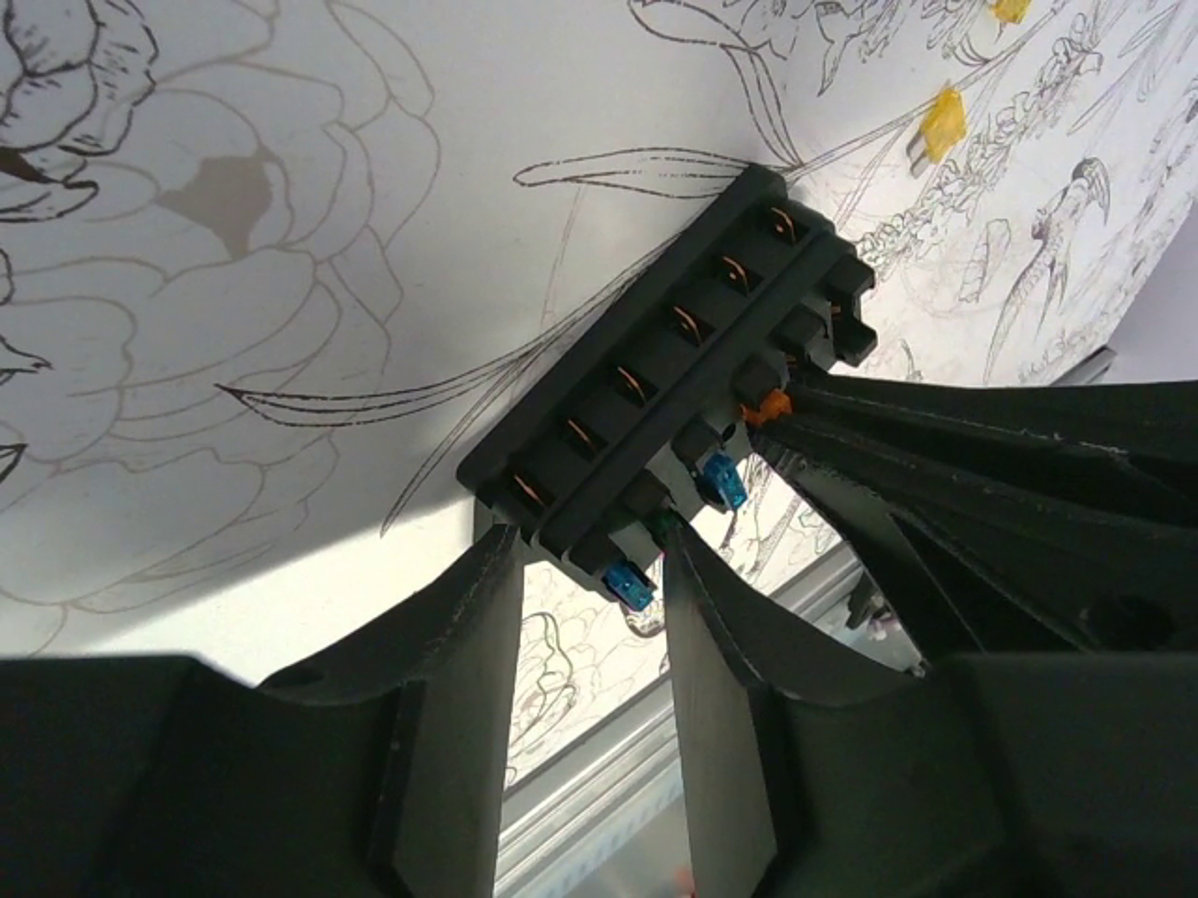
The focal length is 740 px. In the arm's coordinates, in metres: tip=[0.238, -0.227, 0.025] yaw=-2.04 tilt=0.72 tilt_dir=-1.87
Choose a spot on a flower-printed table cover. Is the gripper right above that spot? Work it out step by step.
Flower-printed table cover: pixel (309, 229)
Where the gripper would land: (569, 539)
Error right in the image ≈ -0.026 m
Error up in the image ≈ 0.069 m
Image right, in the arm's axes = (cos(yaw), sin(yaw)) = (cos(-2.04), sin(-2.04)) = (-0.452, -0.892)
Image up, in the arm's axes = (-sin(yaw), cos(yaw)) = (0.892, -0.452)
Move = error right × image right + error up × image up = -0.026 × (-0.452, -0.892) + 0.069 × (0.892, -0.452) = (0.073, -0.008) m
Target = tip + move = (0.238, -0.227) + (0.073, -0.008) = (0.311, -0.235) m
Length of the move = √(0.073² + (-0.008)²) = 0.073 m
Lined up (within 0.02 m)? 0.073 ≥ 0.02, so no
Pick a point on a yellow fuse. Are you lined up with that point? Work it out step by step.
Yellow fuse: pixel (942, 130)
Where the gripper would land: (569, 539)
Error right in the image ≈ 0.150 m
Error up in the image ≈ 0.041 m
Image right, in the arm's axes = (cos(yaw), sin(yaw)) = (cos(-2.04), sin(-2.04)) = (-0.452, -0.892)
Image up, in the arm's axes = (-sin(yaw), cos(yaw)) = (0.892, -0.452)
Move = error right × image right + error up × image up = 0.150 × (-0.452, -0.892) + 0.041 × (0.892, -0.452) = (-0.031, -0.152) m
Target = tip + move = (0.238, -0.227) + (-0.031, -0.152) = (0.207, -0.379) m
Length of the move = √((-0.031)² + (-0.152)²) = 0.155 m
Lined up (within 0.02 m)? 0.155 ≥ 0.02, so no
